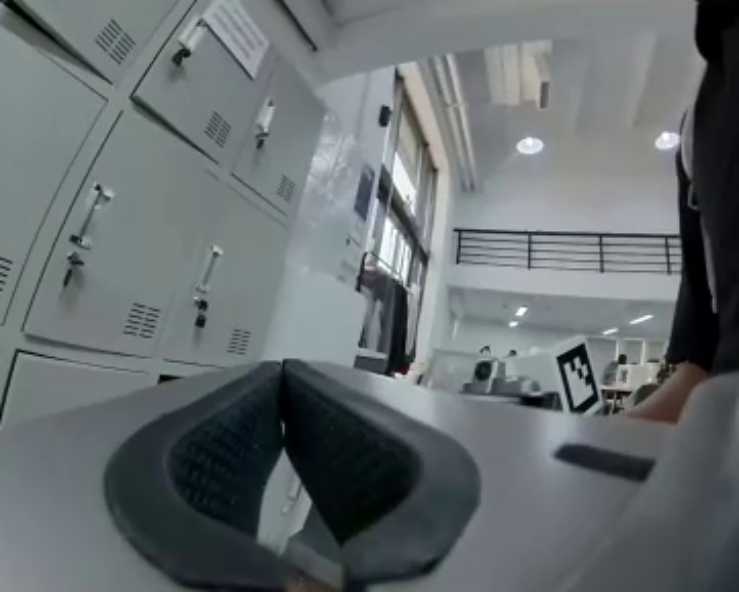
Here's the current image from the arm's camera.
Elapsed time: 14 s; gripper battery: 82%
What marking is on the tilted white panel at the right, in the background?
It has a blocky black and white square marker on it.

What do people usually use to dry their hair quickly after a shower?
A hair dryer

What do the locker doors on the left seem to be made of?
Painted metal

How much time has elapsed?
14 s

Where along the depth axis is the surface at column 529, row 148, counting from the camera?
The range from the camera to the surface at column 529, row 148 is 548.0 cm.

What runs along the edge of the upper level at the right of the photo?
A dark railing

